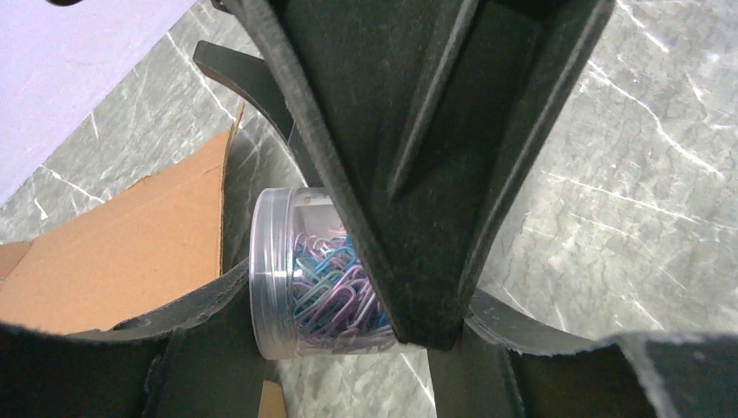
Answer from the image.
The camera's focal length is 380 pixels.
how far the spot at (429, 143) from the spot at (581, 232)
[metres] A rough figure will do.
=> That's roughly 0.20m.
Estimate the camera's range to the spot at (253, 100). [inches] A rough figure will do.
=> Estimated at 6in.
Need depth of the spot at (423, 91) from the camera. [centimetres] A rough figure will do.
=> Estimated at 7cm.
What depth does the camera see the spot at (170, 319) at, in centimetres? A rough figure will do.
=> About 8cm from the camera.
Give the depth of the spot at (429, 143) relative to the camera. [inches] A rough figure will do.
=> Close to 3in.
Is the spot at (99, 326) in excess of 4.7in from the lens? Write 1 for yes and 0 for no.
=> 1
